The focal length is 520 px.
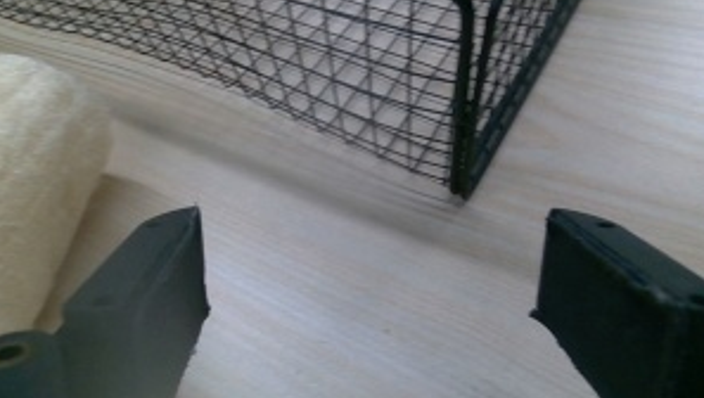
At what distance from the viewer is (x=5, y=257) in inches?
5.49

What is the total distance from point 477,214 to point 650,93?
0.085 m

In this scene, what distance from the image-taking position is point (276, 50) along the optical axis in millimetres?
236

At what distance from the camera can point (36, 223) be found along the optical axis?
149 millimetres

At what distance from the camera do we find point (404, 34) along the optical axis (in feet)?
0.751

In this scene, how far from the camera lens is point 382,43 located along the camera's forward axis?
22.8 cm

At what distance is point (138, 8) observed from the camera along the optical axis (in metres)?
0.272

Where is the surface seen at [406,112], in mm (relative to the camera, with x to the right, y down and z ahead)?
(21, -34, 203)

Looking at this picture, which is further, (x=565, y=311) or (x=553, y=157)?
(x=553, y=157)

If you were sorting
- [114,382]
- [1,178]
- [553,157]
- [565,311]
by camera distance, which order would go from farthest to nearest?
[553,157] > [1,178] > [565,311] > [114,382]

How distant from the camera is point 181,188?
192 mm

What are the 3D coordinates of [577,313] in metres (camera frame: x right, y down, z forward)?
(0.038, 0.020, 0.089)

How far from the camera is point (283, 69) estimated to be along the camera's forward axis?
0.744ft

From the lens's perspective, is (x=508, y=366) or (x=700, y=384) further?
(x=508, y=366)

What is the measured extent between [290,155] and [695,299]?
5.85 inches

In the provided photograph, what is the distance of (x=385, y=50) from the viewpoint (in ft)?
0.739

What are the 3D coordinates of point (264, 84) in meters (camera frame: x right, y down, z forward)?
(-0.038, -0.050, 0.222)

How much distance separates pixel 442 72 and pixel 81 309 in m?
0.179

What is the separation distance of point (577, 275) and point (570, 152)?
10.7 centimetres

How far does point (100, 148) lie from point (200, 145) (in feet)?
0.128

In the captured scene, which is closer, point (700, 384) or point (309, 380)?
point (700, 384)

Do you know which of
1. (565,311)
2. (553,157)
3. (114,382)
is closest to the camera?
(114,382)

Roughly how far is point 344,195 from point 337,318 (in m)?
0.046
